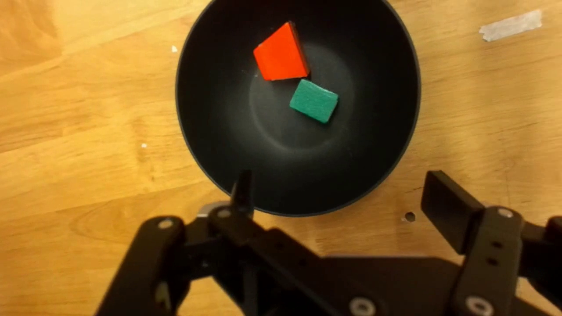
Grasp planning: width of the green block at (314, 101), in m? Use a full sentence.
The green block at (314, 101) measures 0.033 m across.
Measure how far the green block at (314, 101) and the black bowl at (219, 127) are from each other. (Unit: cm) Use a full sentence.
The direct distance between the green block at (314, 101) and the black bowl at (219, 127) works out to 8.2 cm.
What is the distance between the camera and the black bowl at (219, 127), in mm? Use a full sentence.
The black bowl at (219, 127) is at a depth of 268 mm.
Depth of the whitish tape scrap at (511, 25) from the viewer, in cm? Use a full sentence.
The depth of the whitish tape scrap at (511, 25) is 24.4 cm.
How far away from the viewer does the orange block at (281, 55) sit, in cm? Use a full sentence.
The orange block at (281, 55) lies at roughly 23.7 cm from the camera.
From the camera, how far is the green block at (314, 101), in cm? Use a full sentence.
Measured from the camera, the green block at (314, 101) is 24.5 cm away.
